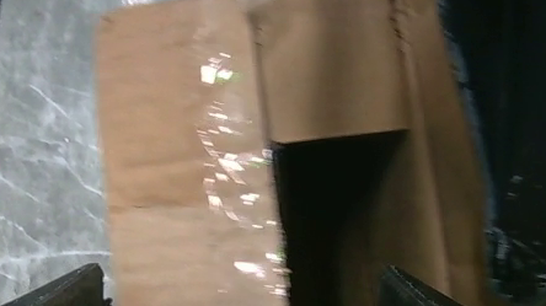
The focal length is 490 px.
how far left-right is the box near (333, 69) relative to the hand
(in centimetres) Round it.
right: 3 cm
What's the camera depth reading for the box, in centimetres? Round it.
15 cm
